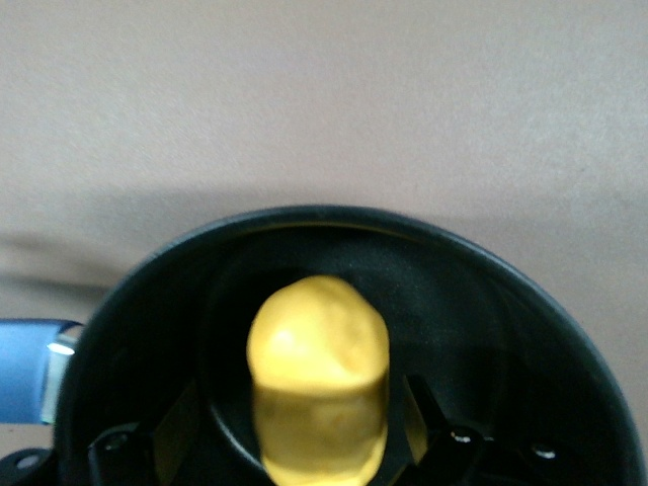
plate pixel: no plate visible
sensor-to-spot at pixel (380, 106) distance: 0.169 m
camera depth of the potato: 0.133 m
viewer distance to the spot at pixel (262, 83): 0.174 m
